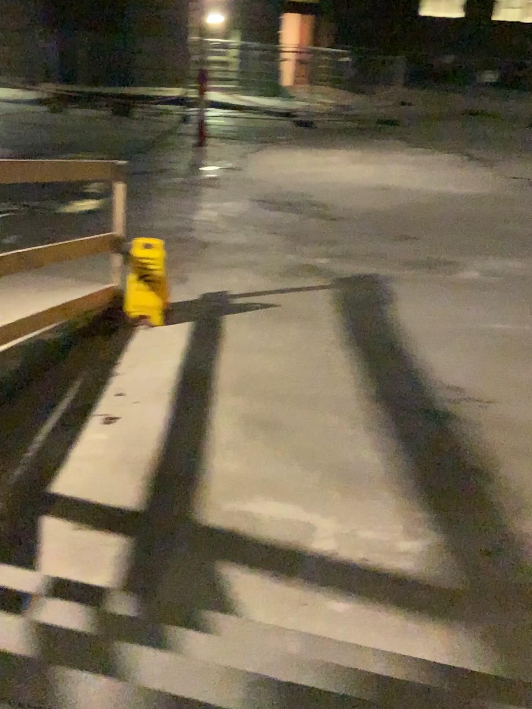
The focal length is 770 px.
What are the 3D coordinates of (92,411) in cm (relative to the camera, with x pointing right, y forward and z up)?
(-103, 460, -34)

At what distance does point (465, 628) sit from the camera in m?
3.08

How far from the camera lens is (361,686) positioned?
2299 mm

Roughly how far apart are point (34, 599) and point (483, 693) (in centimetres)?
150

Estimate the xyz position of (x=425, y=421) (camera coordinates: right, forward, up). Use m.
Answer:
(0.98, 4.68, -0.41)

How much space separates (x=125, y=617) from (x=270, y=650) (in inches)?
19.4

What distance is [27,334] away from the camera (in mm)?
4795

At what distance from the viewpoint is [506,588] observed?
10.9ft

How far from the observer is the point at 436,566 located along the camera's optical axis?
11.3 feet

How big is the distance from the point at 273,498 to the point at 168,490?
0.53 metres

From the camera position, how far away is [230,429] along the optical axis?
14.8ft

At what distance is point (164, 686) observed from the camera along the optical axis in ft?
6.64

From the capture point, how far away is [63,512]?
12.0 feet

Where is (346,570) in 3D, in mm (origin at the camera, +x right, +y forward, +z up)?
(354, 3410, -951)

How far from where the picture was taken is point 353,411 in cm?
476
